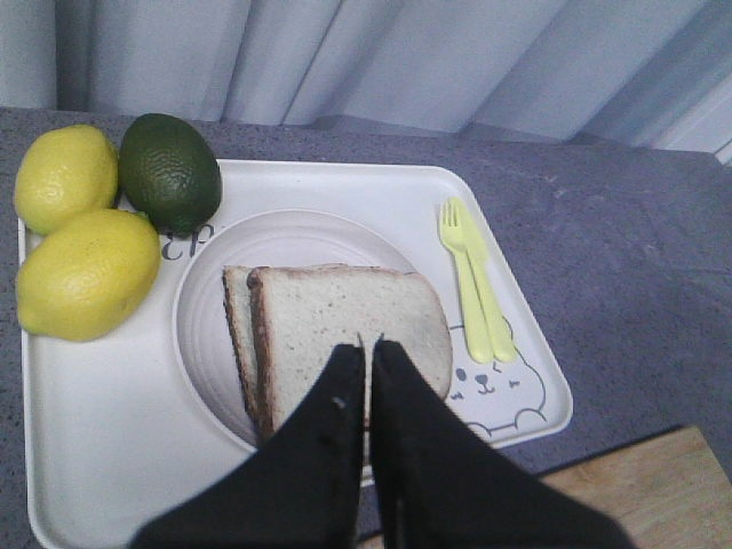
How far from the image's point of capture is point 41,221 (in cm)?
32.6

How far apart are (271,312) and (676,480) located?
34.3 centimetres

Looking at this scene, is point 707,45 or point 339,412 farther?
point 707,45

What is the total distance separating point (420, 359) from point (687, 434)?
0.262 metres

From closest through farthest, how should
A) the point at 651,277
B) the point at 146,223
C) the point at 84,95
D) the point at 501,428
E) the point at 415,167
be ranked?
the point at 146,223, the point at 501,428, the point at 84,95, the point at 415,167, the point at 651,277

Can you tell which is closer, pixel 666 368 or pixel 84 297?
pixel 84 297

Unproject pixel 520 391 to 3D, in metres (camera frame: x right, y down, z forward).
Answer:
(0.121, 0.112, 0.443)

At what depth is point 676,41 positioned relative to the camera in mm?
632

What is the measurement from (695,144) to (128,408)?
80.7 cm

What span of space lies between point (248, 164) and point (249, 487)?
1.332ft

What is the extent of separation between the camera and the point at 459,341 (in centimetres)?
44.8

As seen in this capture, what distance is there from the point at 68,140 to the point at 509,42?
0.391 m

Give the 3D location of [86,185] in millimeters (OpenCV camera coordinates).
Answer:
(-166, -37, 334)

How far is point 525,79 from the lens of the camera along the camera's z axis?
0.621 meters

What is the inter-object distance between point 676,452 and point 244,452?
1.128 ft

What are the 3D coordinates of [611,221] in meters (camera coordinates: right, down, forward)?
(0.276, -0.031, 0.637)

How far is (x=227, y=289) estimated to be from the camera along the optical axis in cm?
37.2

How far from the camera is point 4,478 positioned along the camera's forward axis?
0.287 meters

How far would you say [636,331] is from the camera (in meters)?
0.546

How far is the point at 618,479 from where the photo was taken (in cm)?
41.5

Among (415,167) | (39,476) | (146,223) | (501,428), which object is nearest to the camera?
(39,476)

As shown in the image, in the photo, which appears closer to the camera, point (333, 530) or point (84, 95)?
point (333, 530)

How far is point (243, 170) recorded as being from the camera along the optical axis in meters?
0.454
